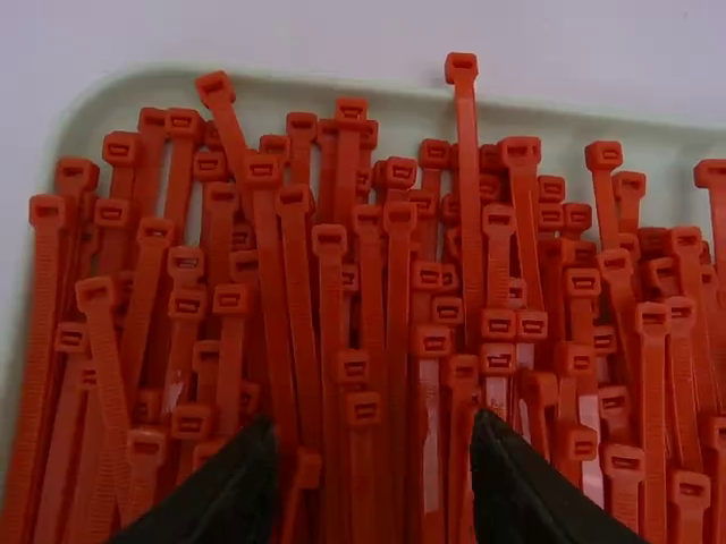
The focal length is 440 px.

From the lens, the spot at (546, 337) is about 12.1 centimeters away.
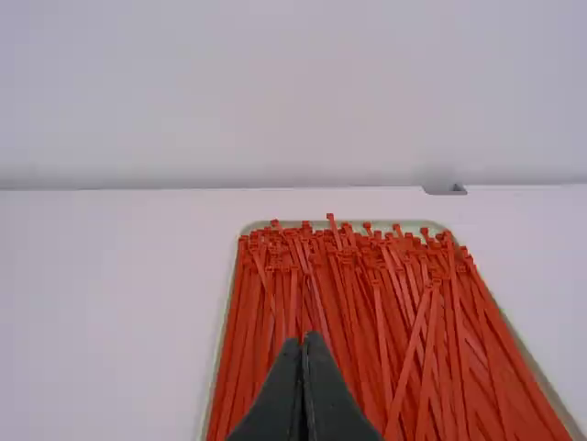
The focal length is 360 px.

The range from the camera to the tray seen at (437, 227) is 46.0 centimeters.
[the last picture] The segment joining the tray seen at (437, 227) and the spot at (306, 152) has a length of 22.7 centimeters.
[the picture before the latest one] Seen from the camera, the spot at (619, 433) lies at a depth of 11.7 centimeters.
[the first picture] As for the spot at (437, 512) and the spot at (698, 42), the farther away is the spot at (698, 42).
